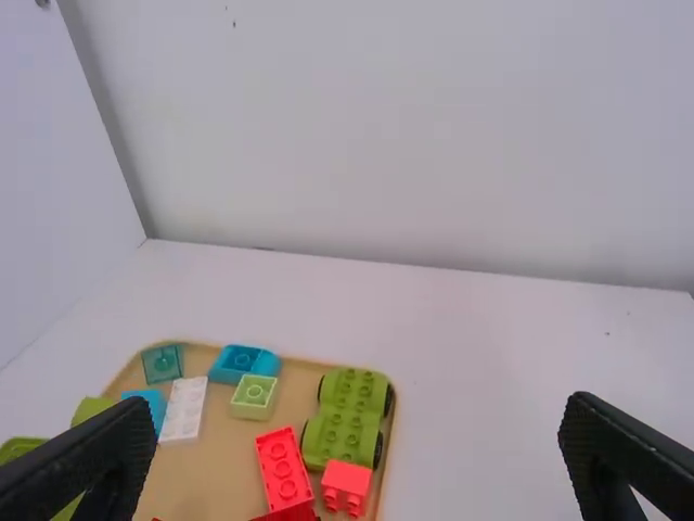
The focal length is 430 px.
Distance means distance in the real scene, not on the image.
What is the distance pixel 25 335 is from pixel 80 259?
10.7 centimetres

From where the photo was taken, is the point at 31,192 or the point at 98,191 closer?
the point at 31,192

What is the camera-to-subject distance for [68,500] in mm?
68

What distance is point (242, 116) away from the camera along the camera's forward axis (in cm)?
52.5

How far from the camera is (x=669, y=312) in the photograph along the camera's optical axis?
0.467 m

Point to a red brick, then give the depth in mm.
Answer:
(283,467), 319 mm

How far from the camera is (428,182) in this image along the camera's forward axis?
519mm

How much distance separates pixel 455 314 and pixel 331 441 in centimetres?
21.6

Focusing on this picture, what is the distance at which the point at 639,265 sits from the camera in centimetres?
51.4

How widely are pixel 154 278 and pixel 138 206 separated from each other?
15.1 centimetres

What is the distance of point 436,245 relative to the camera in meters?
0.565

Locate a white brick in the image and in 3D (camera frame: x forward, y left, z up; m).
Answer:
(183, 410), at (0.367, 0.151, -0.128)

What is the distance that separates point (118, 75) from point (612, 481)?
63.4 centimetres

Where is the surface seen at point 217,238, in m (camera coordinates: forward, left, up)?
(0.643, 0.211, 0.040)

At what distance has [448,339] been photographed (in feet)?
1.462

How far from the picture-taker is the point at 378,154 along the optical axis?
51.3 centimetres

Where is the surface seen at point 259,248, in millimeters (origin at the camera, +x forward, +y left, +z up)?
(637, 145, 25)

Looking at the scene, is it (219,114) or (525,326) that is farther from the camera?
(219,114)
